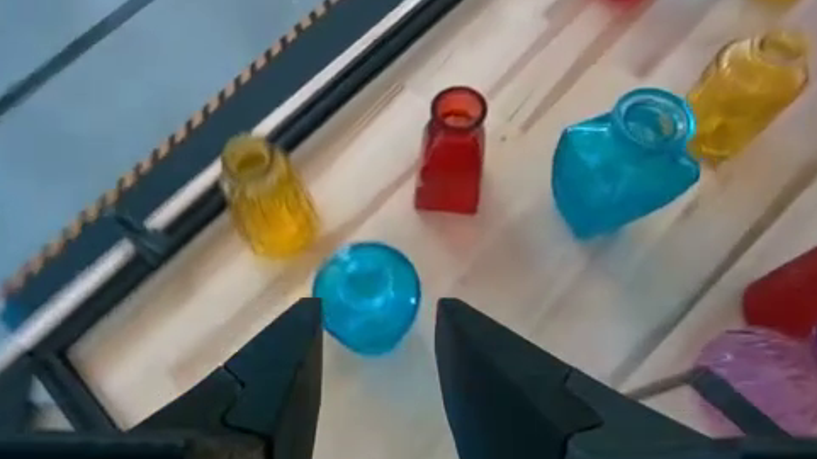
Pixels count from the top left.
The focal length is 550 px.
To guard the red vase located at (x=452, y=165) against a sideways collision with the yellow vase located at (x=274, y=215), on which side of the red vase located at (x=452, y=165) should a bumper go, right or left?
left

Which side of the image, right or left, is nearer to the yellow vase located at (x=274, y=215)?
left

